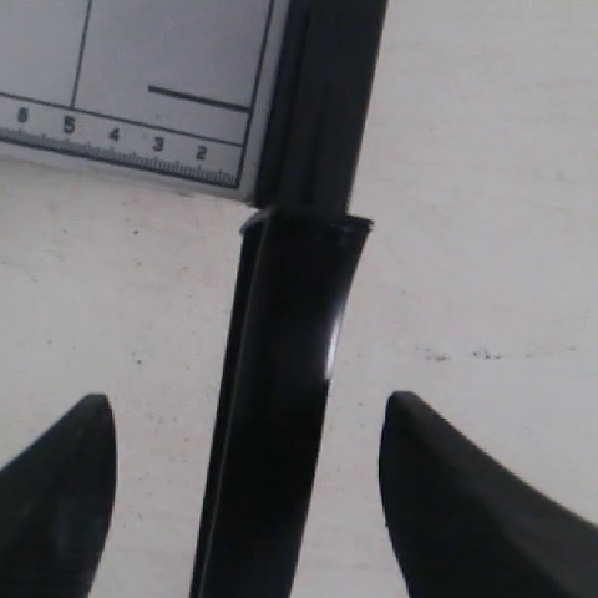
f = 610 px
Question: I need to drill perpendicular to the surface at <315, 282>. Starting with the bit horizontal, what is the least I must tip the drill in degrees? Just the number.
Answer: 85

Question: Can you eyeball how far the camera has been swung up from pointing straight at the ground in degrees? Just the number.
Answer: 12

